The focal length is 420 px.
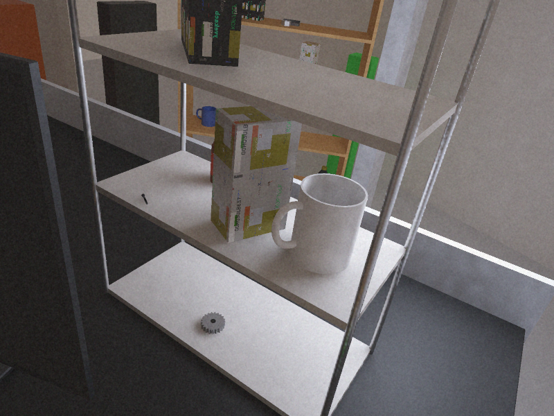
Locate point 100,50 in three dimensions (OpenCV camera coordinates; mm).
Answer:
(-229, -205, 542)

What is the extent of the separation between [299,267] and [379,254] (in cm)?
13.0

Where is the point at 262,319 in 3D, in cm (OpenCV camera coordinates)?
(-2.7, 20.6, 76.9)

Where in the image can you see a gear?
(212, 323)

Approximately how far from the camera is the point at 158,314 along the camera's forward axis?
750 millimetres

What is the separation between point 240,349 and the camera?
707mm

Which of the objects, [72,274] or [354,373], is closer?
[72,274]

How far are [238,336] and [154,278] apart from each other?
8.63 inches

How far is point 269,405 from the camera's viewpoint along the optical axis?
2.084ft

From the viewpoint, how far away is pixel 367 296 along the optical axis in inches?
20.68

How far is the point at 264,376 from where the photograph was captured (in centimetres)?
66.7

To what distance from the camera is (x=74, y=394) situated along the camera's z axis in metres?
0.615

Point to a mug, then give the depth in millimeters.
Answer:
[323, 222], 512 millimeters

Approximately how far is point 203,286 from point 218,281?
31 mm

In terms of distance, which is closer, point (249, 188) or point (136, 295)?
point (249, 188)

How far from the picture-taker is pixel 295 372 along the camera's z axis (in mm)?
681

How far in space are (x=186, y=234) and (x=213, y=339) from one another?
0.229 meters

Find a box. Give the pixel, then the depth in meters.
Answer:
(251, 170), 0.539 meters

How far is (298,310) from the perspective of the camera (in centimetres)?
80.1
